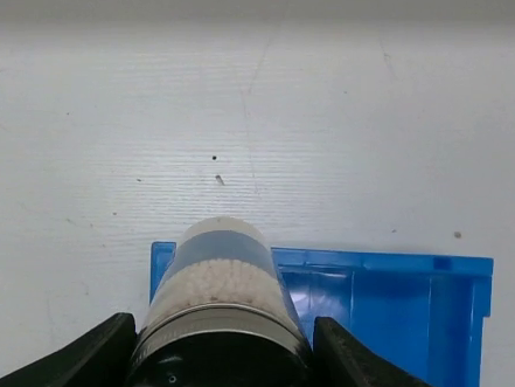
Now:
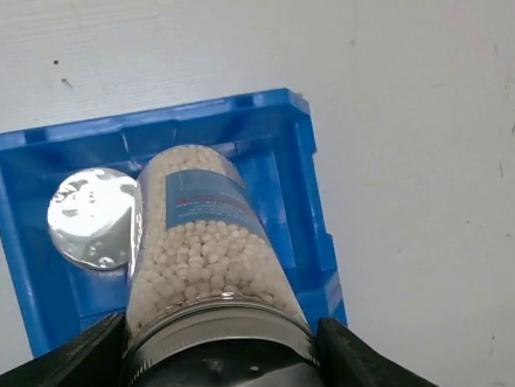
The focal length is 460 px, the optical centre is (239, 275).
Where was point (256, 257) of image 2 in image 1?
moved
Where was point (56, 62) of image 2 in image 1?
[214, 158]
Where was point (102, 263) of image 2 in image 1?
out of view
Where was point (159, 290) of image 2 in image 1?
moved
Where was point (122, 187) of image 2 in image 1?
hidden
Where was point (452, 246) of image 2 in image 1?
out of view
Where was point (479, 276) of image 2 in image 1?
out of view
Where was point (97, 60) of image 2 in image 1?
[256, 162]
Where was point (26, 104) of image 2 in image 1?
[175, 194]
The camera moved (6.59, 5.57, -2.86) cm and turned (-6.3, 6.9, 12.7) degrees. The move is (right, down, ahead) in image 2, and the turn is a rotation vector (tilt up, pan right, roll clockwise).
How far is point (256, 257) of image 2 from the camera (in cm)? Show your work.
In image 1: it moved, so can't triangulate
Depth ≈ 15.0 cm
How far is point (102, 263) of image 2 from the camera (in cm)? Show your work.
In image 1: out of view, so can't triangulate
Depth ≈ 28.7 cm
